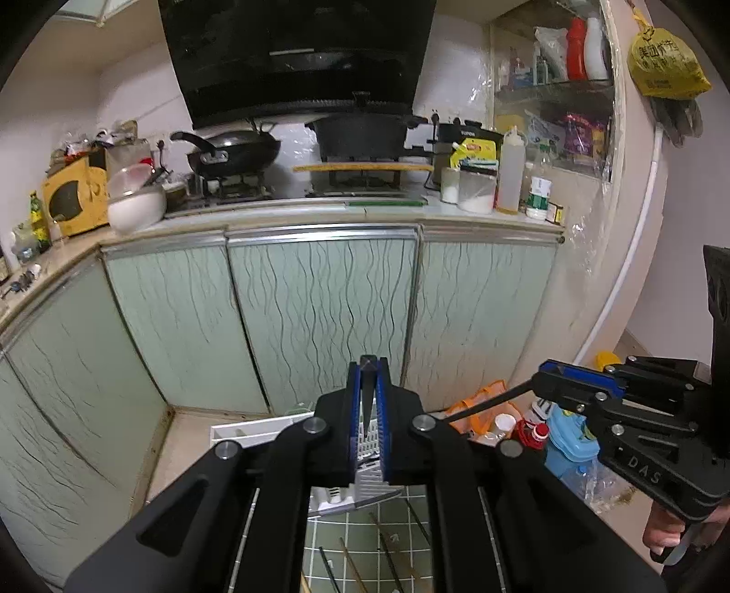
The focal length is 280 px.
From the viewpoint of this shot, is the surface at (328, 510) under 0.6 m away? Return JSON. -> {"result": true}
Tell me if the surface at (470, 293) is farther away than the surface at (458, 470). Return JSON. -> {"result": true}
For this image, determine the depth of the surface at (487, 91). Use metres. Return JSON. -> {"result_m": 0.872}
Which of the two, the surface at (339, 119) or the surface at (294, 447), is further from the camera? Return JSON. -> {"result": "surface at (339, 119)"}
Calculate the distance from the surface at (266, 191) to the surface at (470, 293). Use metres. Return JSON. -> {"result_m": 0.616}
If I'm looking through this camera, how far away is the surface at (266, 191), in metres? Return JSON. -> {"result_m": 0.689}
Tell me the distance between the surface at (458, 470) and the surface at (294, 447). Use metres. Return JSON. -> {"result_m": 0.044}
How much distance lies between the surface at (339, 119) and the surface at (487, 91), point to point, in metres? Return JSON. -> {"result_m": 0.743}
